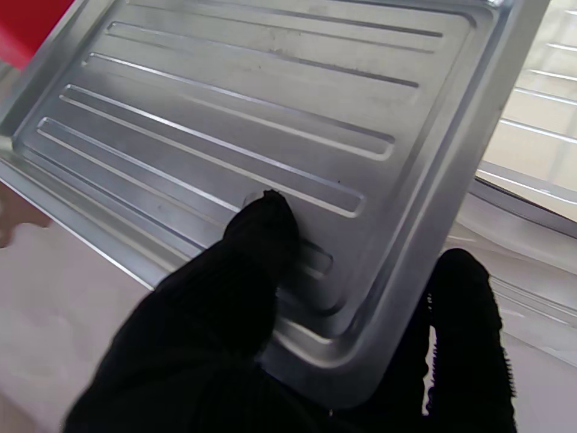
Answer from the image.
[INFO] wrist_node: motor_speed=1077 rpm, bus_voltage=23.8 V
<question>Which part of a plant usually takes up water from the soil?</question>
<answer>The roots</answer>
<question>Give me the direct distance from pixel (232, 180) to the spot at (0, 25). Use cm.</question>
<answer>30.2</answer>
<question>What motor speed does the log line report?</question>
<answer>1077 rpm</answer>
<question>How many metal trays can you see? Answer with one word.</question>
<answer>One</answer>
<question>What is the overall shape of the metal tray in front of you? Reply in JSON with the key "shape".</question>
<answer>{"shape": "rectangle"}</answer>
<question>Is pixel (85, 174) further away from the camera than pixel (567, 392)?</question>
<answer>No.</answer>
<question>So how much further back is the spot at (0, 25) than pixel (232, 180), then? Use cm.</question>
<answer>14.7</answer>
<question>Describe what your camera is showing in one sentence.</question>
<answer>Black gripper fingers are at a silver metal tray with raised ridges, with a pale surface below it, a wire rack on the right and something red in the top left corner.</answer>
